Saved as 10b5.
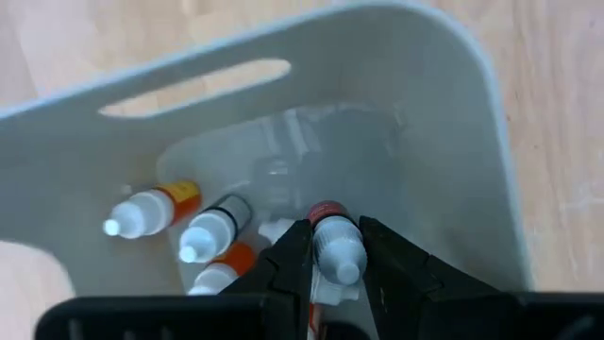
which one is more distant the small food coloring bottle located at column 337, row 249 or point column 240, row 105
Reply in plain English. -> Point column 240, row 105 is farther.
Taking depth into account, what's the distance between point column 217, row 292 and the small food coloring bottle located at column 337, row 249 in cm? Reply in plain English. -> The distance is about 5.1 cm.
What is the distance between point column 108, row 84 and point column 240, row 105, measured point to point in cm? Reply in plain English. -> I'd say 6.0 cm.
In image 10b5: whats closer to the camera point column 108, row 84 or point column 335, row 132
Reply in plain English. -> Looks like point column 108, row 84.
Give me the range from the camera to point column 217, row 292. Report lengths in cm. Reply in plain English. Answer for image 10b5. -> 10.9 cm.
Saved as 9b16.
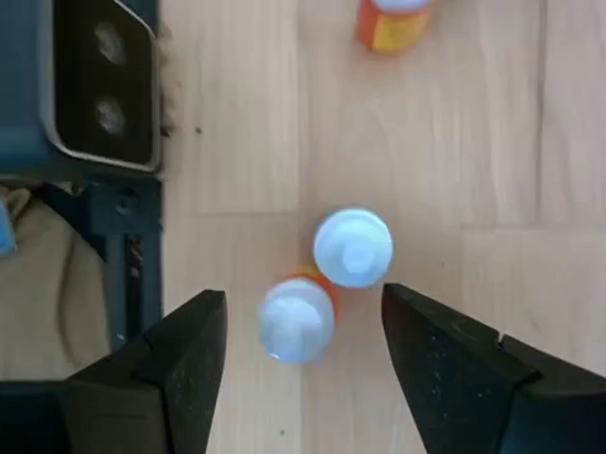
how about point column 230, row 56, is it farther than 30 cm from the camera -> No.
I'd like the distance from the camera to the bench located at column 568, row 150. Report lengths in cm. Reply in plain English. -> Approximately 11.8 cm.
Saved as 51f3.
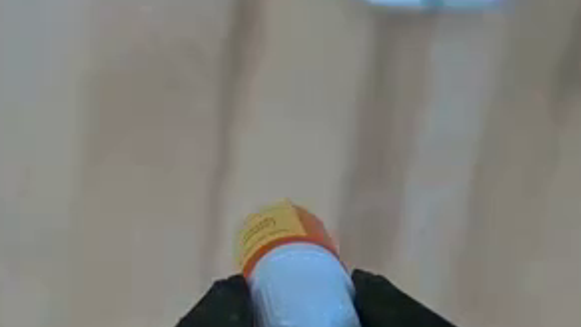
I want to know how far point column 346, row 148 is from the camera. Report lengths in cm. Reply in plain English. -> I'd say 23.6 cm.
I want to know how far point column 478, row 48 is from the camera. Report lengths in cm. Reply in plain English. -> It's about 23.0 cm away.
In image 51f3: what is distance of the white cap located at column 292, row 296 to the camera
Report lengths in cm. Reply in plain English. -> That's 9.0 cm.
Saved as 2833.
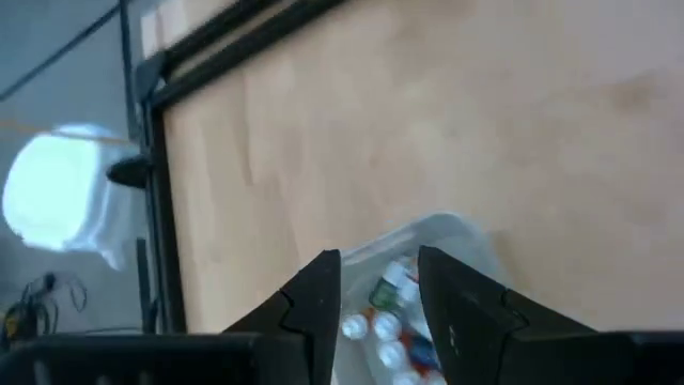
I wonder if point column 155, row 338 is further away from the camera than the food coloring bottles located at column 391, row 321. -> No.
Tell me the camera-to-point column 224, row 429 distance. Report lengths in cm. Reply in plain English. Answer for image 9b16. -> About 13.1 cm from the camera.
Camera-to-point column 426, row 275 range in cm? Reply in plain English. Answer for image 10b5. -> 6.5 cm.
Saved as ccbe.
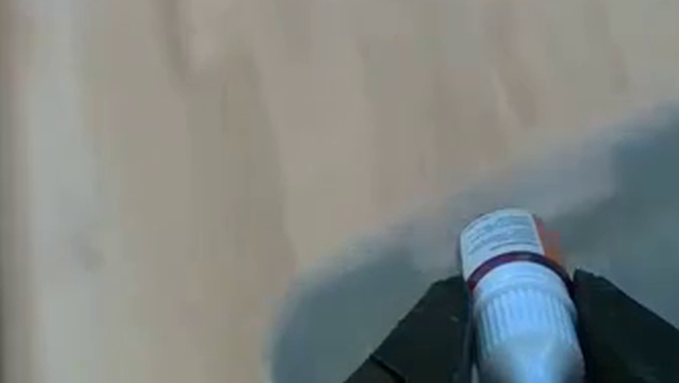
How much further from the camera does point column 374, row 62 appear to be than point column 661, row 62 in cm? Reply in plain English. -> 5.0 cm behind.
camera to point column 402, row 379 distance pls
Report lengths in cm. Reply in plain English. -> Maybe 7.0 cm.
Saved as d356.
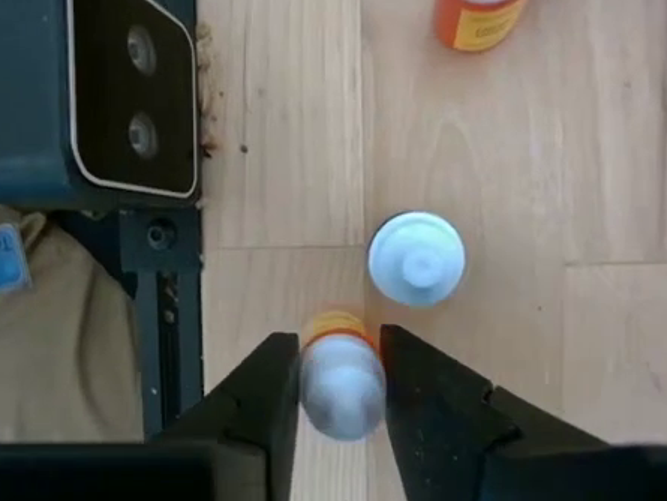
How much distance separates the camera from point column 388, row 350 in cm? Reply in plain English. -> Looks like 9.6 cm.
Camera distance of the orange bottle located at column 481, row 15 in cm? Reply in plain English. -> Depth: 10.0 cm.
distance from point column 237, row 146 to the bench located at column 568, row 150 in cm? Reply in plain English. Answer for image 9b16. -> Best guess: 9.3 cm.
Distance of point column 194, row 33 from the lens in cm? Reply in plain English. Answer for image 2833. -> Point column 194, row 33 sits about 40.8 cm away.
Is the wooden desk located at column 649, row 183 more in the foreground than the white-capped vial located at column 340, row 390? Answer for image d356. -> No.
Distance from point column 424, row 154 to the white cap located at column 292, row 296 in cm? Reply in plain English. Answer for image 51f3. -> They're about 15.8 cm apart.
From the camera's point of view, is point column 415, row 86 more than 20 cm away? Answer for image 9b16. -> No.
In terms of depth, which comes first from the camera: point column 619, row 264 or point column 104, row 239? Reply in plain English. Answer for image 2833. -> Pretty sure it's point column 619, row 264.
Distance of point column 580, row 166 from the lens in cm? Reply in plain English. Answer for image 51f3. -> 24.7 cm.
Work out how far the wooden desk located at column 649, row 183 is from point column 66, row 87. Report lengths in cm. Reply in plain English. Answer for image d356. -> Straight line: 12.3 cm.
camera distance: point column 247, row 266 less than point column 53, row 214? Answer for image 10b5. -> No.
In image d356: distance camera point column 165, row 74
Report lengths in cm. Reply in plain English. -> Estimated at 10.6 cm.
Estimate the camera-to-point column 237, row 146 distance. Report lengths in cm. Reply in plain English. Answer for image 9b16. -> The depth is 12.6 cm.
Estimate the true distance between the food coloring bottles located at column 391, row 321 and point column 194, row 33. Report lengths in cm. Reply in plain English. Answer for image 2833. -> About 38.6 cm, straight-line.
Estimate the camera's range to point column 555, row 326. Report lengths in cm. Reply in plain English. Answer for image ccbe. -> It's roughly 8.6 cm from the lens.
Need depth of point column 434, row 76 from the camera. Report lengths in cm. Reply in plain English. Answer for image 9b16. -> I'd estimate 12.0 cm.
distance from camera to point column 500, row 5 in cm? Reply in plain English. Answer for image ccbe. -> Estimated at 22.4 cm.
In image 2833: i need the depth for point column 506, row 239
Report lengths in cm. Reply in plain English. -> Approximately 25.6 cm.
